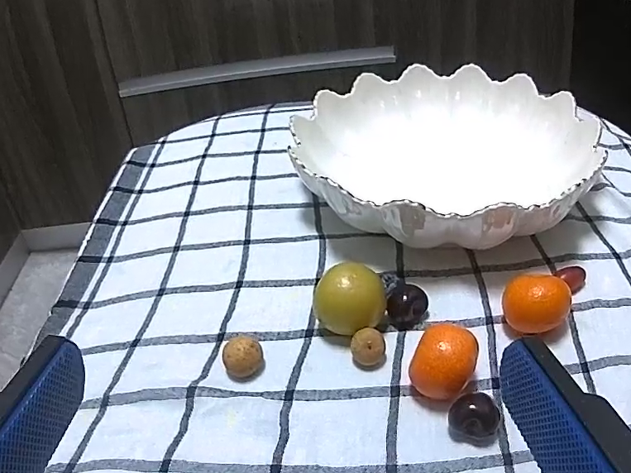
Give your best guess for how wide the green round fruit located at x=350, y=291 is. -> Around 4.4 cm
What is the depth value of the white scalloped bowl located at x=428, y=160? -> Around 49.2 cm
